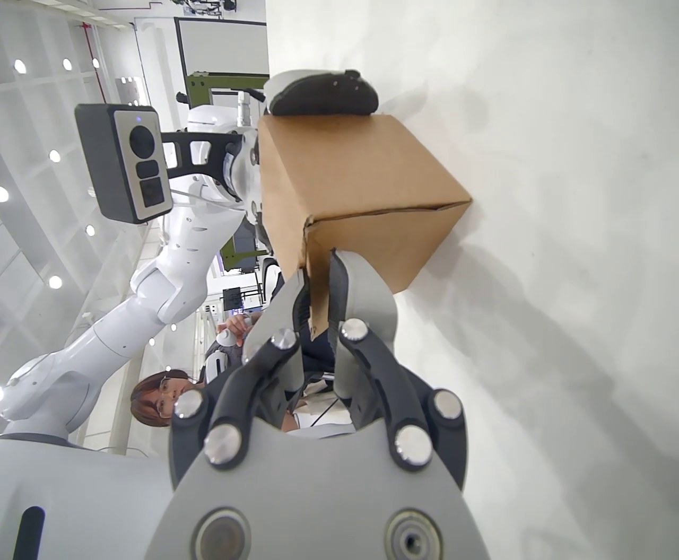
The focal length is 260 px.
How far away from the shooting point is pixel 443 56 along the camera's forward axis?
0.111m

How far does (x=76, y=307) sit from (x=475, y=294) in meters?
6.084

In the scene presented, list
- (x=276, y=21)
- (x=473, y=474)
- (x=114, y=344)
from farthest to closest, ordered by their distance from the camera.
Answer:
1. (x=114, y=344)
2. (x=276, y=21)
3. (x=473, y=474)

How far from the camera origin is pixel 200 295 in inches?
18.30

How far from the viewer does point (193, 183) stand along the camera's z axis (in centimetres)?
28.6

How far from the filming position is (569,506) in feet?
0.279

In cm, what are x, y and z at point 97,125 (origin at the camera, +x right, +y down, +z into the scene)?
(-12.9, -7.6, 12.9)

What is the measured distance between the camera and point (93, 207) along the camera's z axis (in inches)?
186.64

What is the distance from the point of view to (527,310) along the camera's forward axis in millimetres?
96

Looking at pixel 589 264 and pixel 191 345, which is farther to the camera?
pixel 191 345

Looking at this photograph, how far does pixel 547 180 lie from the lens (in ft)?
0.267

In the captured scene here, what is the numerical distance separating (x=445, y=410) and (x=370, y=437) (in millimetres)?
20

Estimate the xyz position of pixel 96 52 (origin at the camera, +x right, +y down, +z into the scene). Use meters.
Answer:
(-4.821, -4.315, 4.586)

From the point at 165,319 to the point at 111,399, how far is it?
15.315ft

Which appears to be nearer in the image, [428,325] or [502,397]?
[502,397]

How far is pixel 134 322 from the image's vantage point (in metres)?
0.434

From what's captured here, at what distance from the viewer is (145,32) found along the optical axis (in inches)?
172.93

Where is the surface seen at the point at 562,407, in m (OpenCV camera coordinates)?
(0.088, 0.055, 0.087)

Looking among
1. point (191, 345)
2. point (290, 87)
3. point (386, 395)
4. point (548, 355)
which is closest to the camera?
point (386, 395)

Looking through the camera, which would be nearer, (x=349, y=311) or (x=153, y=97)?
(x=349, y=311)

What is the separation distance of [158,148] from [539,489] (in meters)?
0.277

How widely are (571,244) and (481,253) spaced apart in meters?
0.037

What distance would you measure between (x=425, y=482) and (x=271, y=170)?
132mm
